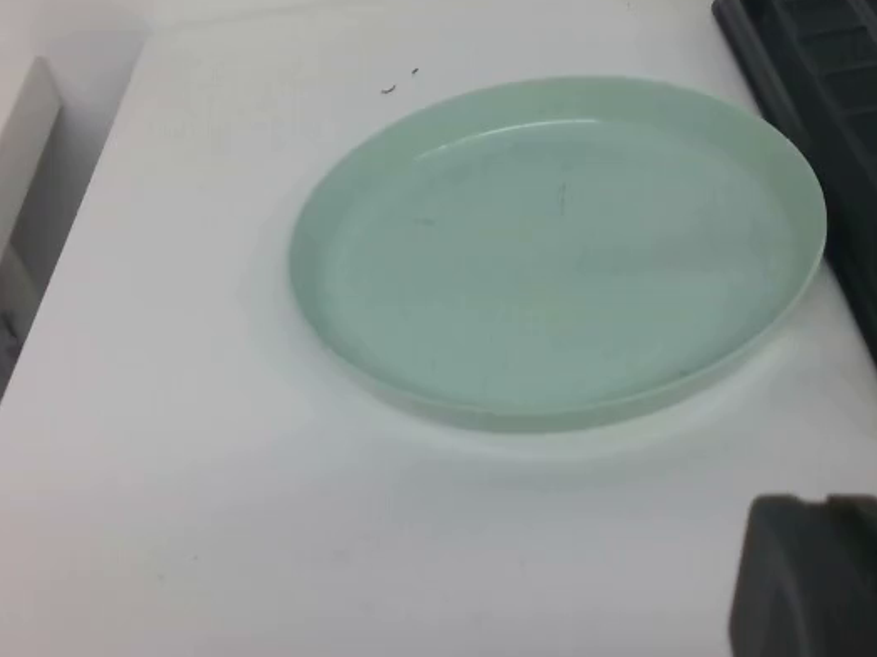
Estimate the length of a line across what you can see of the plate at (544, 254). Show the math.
Actual size ~ 20.6 cm
Edge pixels: (290, 253), (820, 253)
Apparent size = 820 - 290 = 530 px
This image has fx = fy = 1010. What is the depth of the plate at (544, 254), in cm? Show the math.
Distance = focal length * actual size / apparent size = 1010 * 20.6 / 530 = 39.3 cm
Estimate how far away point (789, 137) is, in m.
0.433
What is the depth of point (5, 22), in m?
0.584
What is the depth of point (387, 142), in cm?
47.5
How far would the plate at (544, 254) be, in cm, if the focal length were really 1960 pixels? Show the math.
Distance = focal length * actual size / apparent size = 1960 * 20.6 / 530 = 76.2 cm
